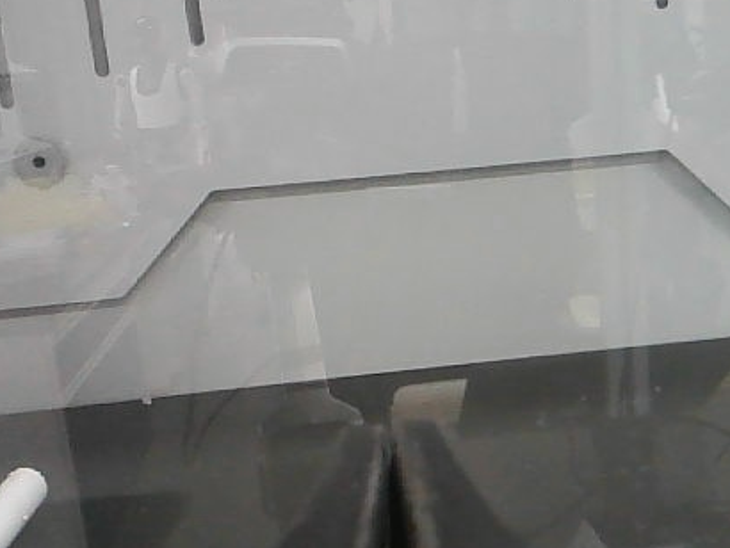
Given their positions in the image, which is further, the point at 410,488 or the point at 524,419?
the point at 524,419

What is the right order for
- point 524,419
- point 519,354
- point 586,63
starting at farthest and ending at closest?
point 519,354 → point 586,63 → point 524,419

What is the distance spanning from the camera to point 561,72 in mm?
936

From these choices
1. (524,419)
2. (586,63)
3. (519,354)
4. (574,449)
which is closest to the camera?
(574,449)

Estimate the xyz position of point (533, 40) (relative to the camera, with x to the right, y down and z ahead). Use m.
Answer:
(0.180, -0.250, 0.926)

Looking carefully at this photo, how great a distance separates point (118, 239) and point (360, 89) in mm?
304

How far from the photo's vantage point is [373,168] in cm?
94.6

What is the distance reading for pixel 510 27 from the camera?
0.922 meters

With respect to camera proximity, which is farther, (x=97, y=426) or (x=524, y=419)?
(x=97, y=426)

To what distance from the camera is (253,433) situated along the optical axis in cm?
89.1

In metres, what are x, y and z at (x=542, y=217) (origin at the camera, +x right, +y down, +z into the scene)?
(0.201, -0.064, 0.985)

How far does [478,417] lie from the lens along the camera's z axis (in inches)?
34.72

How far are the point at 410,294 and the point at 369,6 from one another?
0.320m

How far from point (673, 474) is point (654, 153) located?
1.276 ft

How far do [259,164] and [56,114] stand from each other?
8.27 inches

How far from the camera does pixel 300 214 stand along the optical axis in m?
0.966

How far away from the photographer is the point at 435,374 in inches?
39.44

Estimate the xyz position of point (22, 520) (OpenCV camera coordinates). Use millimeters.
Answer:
(-273, 197, 714)

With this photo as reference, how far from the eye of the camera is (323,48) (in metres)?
0.913

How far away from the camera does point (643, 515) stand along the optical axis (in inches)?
26.63

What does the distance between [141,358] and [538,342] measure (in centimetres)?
45.8

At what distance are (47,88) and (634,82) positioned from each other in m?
0.617

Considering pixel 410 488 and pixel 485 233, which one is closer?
pixel 410 488
